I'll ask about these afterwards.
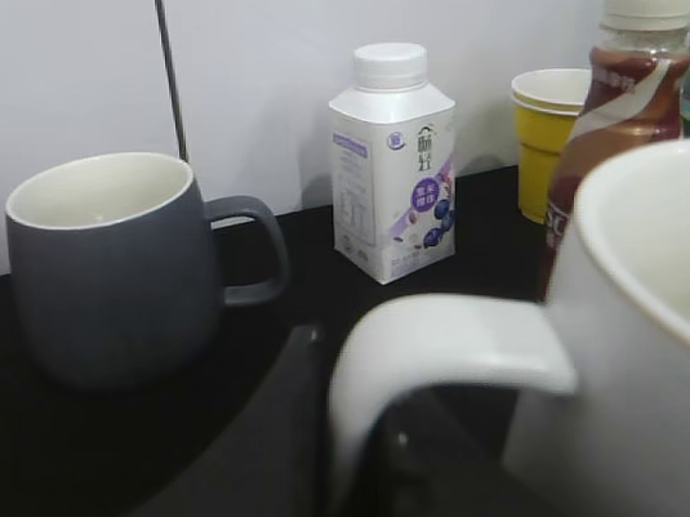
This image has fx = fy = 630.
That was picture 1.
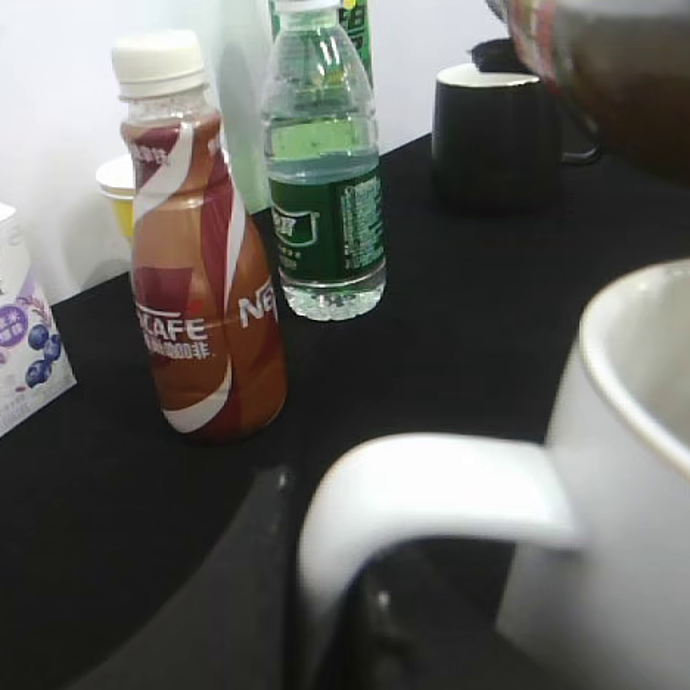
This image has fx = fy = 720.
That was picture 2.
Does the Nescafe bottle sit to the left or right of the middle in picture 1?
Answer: right
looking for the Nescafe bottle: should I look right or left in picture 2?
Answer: left
